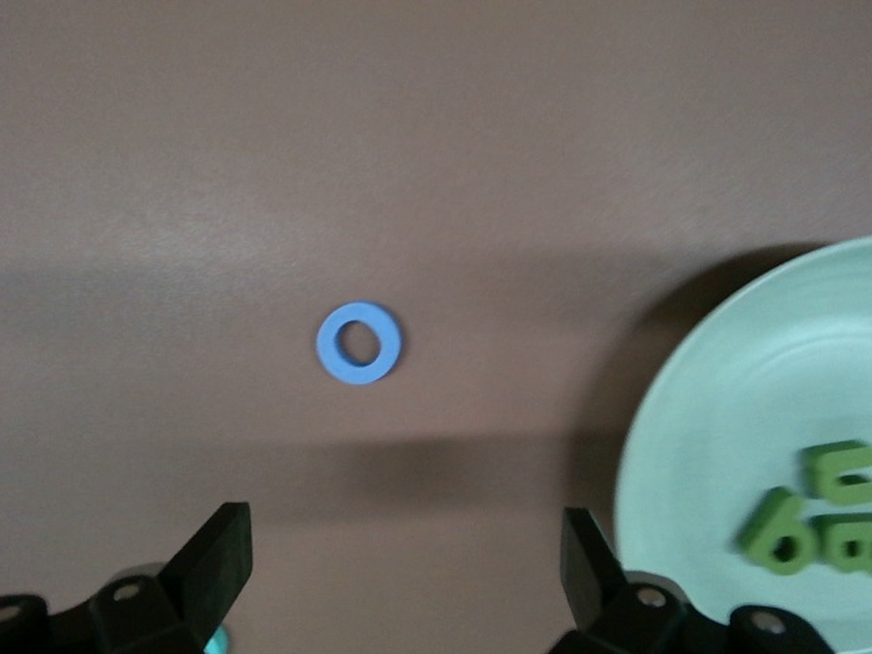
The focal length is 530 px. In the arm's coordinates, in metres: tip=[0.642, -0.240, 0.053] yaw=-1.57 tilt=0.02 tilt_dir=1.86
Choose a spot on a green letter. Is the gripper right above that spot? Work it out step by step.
Green letter: pixel (777, 541)
Going straight down, the gripper lands at: (418, 468)
Gap right in the image ~ 0.147 m
Gap up in the image ~ -0.032 m
Image right, in the arm's axes = (cos(yaw), sin(yaw)) = (cos(-1.57), sin(-1.57)) = (0.001, -1.000)
Image up, in the arm's axes = (-sin(yaw), cos(yaw)) = (1.000, 0.001)
Move = gap right * image right + gap up * image up = 0.147 * (0.001, -1.000) + (-0.032) * (1.000, 0.001) = (-0.032, -0.147) m
New position = tip + move = (0.642, -0.240) + (-0.032, -0.147) = (0.610, -0.387) m
Length of the move = sqrt((-0.032)**2 + (-0.147)**2) = 0.150 m
Lined up (within 0.02 m)? 0.150 >= 0.02, so no
